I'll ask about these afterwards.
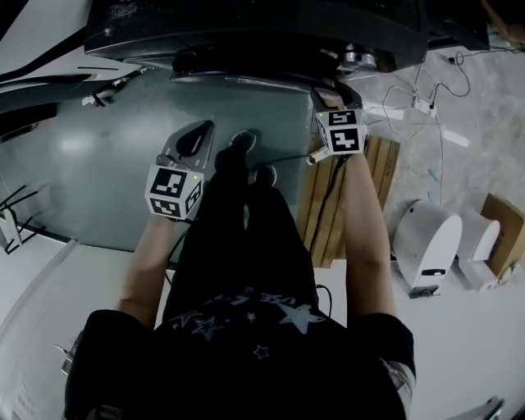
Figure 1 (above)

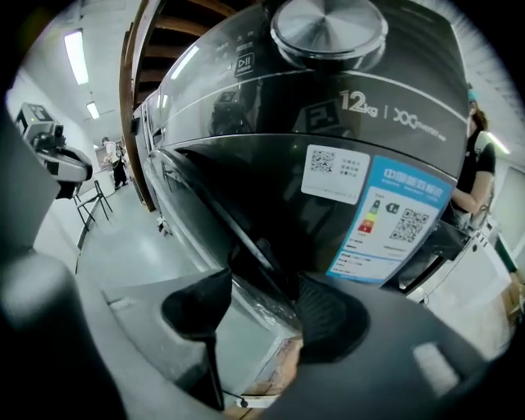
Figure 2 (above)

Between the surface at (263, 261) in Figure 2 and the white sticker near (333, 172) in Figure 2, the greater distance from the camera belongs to the surface at (263, 261) in Figure 2.
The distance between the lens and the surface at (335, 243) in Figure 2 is 3.3 inches.
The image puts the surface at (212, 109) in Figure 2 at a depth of 3.4 inches.
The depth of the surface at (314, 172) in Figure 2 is 2.7 inches.
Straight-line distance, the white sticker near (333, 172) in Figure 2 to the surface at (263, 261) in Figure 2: 2.9 inches.
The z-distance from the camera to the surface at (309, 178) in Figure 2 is 2.9 inches.
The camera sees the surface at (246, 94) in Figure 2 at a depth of 2.6 inches.
